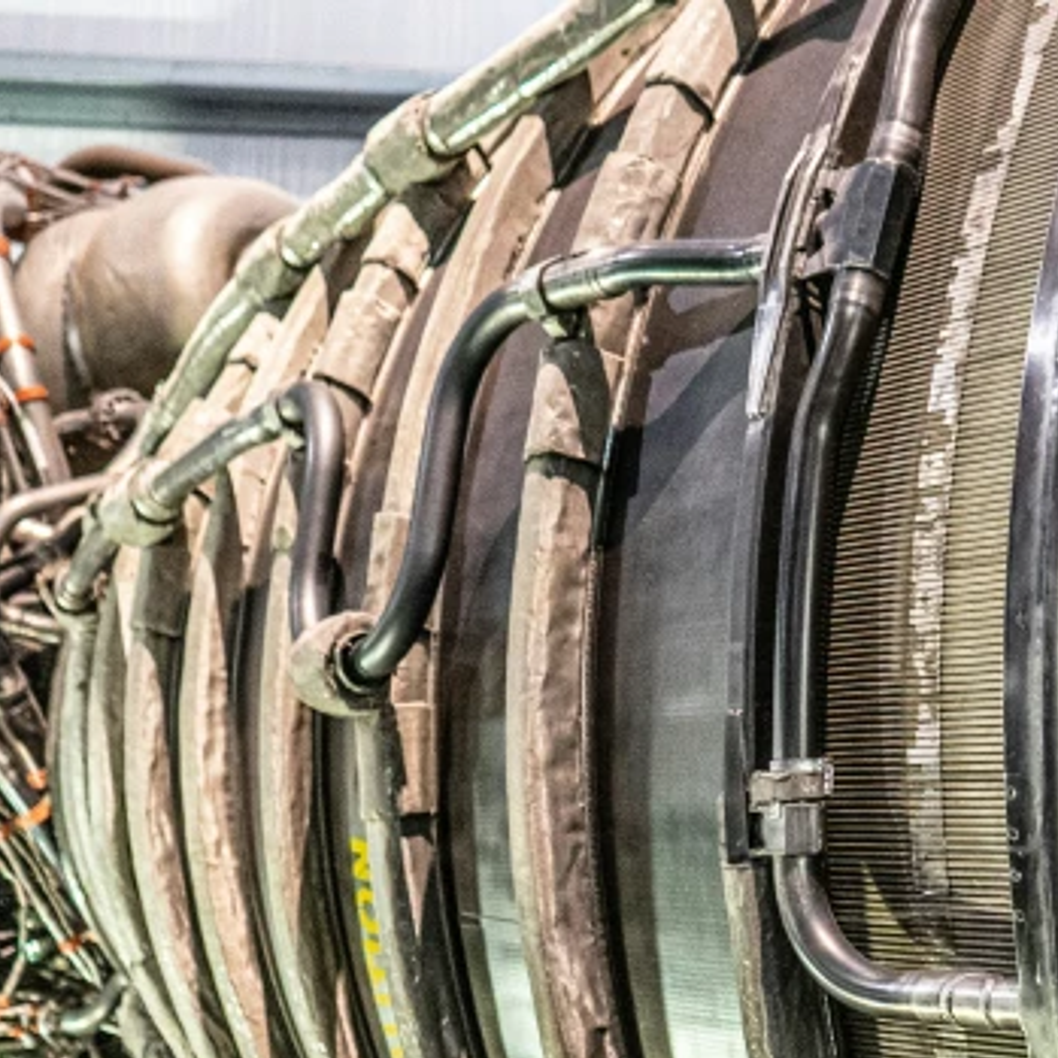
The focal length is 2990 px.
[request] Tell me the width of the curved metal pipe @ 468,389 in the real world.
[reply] I'd put it at 5.9 centimeters.
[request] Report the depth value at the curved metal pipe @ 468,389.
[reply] The camera is 380.8 centimeters from the curved metal pipe @ 468,389.
